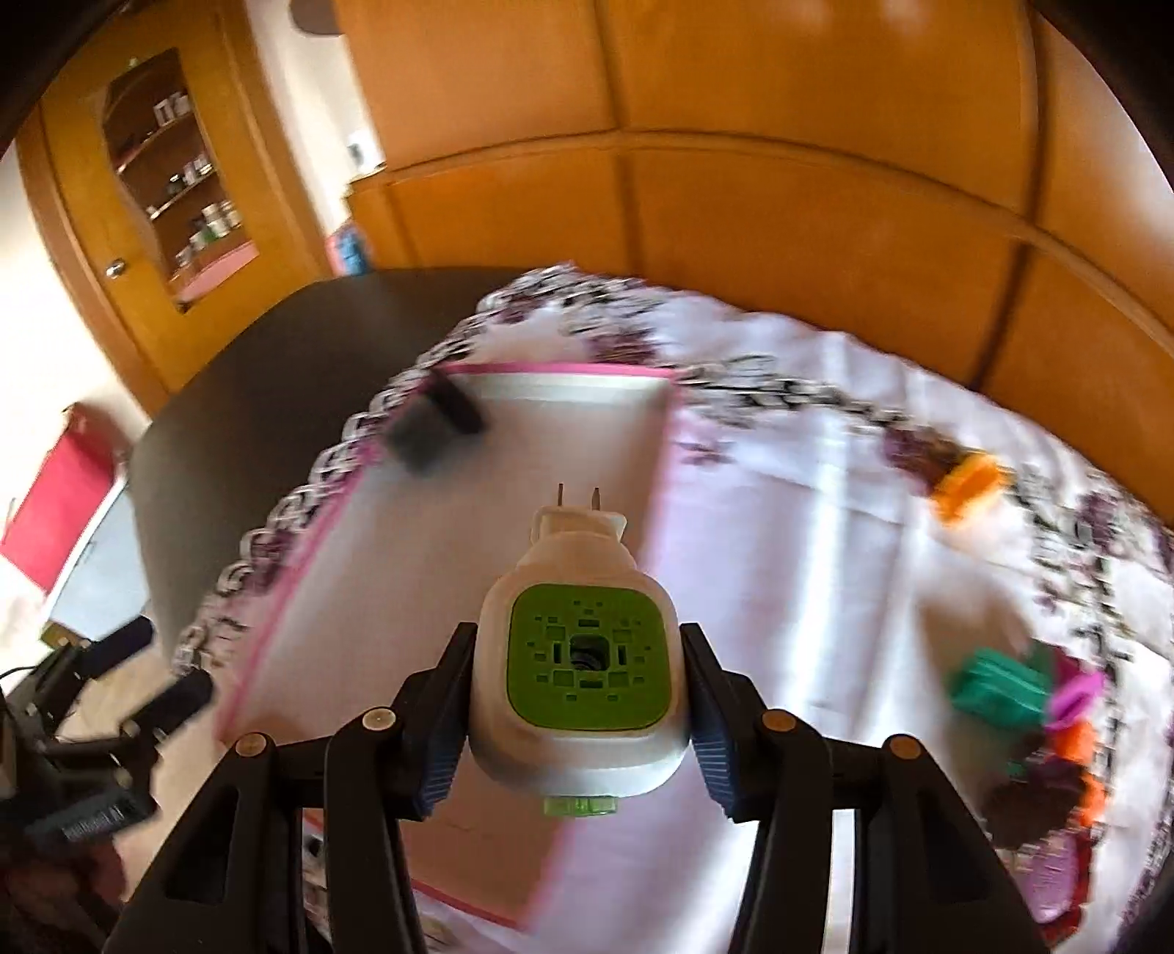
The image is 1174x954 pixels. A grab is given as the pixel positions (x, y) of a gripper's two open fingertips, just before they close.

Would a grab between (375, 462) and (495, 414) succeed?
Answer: Yes

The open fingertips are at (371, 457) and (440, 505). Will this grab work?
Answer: No

